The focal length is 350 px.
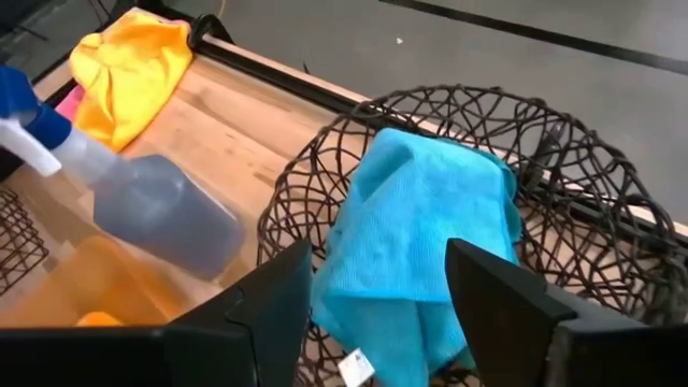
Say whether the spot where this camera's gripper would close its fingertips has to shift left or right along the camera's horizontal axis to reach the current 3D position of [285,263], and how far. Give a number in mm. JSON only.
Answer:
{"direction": "left", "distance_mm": 27}

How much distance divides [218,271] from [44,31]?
2766mm

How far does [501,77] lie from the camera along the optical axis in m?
1.611

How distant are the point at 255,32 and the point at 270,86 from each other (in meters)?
1.896

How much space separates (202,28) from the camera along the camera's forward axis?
64.0 cm

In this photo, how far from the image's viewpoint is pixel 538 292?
0.070 m

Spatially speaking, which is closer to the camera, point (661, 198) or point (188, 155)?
point (188, 155)

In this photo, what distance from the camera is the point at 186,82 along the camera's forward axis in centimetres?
61.7

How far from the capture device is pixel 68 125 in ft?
0.850

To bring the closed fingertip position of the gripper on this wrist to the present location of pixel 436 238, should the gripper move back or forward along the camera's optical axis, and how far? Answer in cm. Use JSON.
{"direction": "forward", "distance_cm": 16.4}

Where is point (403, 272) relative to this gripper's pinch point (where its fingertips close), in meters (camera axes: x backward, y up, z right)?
(-0.153, -0.040, 0.029)

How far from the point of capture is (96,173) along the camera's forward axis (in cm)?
29.4

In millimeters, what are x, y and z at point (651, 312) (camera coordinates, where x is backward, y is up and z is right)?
(-236, -80, 204)

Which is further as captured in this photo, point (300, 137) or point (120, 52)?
point (120, 52)

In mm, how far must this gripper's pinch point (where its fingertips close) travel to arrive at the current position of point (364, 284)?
157

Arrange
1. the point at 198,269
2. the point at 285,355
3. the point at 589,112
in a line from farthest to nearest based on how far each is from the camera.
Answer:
the point at 589,112 > the point at 198,269 > the point at 285,355

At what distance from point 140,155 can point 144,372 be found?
1.996 ft

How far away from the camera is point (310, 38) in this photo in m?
2.047

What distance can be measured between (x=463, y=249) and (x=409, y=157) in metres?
0.194

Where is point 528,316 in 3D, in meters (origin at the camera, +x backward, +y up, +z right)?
(-0.065, -0.023, 0.033)

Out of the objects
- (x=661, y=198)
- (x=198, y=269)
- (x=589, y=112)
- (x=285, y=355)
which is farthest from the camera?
(x=589, y=112)

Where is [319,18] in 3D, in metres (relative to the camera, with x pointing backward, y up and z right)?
(-2.115, 1.072, -0.193)

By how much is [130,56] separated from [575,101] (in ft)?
5.261

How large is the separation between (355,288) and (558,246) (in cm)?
21.1

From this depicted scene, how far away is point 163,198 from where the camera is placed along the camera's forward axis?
32.9 centimetres

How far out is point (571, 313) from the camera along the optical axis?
0.204ft

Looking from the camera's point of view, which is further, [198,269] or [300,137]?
[300,137]
